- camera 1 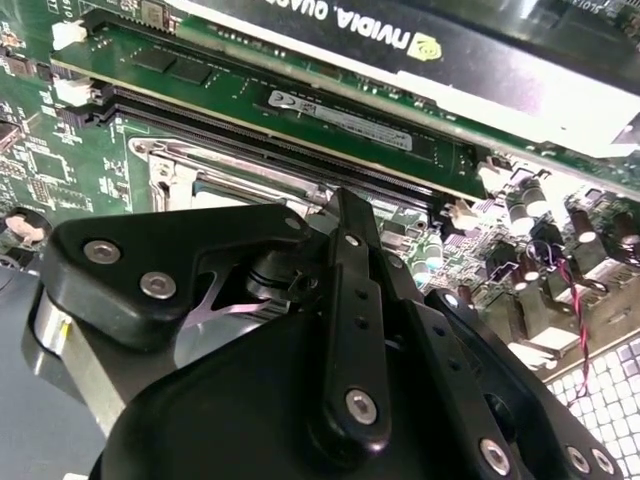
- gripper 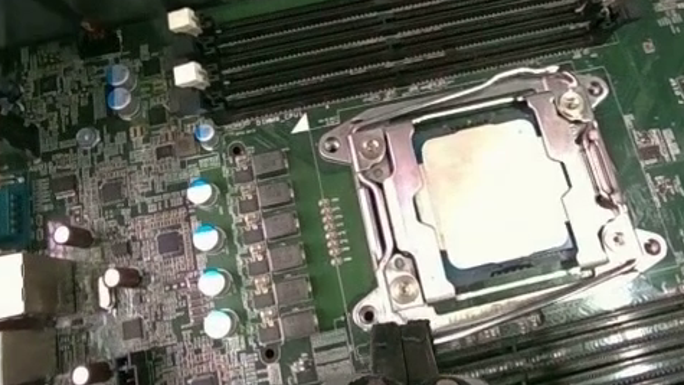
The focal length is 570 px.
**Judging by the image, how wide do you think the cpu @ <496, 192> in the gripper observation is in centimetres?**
4.7 cm

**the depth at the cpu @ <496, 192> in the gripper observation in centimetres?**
18.5 cm

